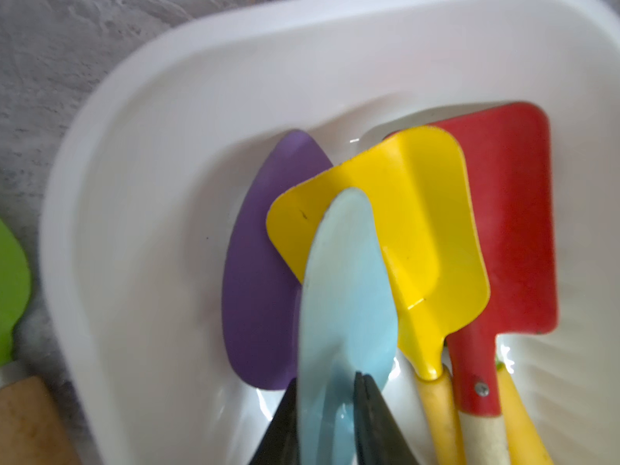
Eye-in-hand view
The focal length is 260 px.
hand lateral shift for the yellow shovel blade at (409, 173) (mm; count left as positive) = -30
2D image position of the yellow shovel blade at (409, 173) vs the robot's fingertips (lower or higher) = higher
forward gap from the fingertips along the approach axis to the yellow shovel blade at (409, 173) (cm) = 4
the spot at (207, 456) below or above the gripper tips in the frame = below
